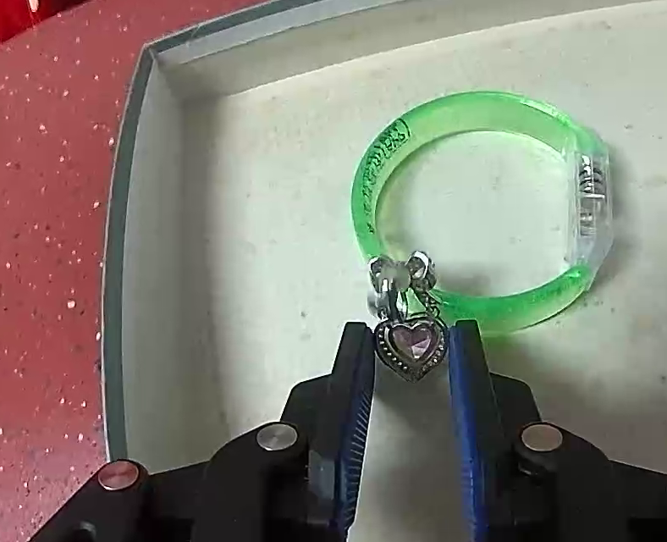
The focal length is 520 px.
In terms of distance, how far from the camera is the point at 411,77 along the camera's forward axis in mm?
181

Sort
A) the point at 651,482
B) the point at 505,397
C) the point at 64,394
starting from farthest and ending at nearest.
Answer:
1. the point at 64,394
2. the point at 505,397
3. the point at 651,482

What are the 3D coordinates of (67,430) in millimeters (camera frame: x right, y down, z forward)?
(-88, 54, 151)

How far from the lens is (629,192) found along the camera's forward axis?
0.14 meters

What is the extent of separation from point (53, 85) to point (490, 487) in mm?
281

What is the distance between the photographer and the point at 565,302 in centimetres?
12.4

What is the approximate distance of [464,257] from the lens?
0.470 feet

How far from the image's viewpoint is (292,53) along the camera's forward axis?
18.5cm

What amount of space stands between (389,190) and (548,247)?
5.1 cm

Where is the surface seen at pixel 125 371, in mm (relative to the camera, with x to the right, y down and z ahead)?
(-51, 25, 119)

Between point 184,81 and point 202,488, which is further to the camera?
point 184,81

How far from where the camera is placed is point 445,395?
0.13 metres

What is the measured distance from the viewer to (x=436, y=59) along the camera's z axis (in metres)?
0.18

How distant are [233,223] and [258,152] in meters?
0.03

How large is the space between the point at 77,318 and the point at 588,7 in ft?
0.77

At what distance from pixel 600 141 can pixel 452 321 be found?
0.265ft

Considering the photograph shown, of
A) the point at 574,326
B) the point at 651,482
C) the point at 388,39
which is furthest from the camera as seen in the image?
the point at 388,39

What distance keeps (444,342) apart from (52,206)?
169mm

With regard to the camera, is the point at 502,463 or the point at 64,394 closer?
the point at 502,463

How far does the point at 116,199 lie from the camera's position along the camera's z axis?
142mm

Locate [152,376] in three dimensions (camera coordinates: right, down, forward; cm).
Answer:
(-4.7, 2.8, 12.8)

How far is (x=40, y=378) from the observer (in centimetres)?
16.1

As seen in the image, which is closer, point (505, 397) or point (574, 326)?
point (505, 397)
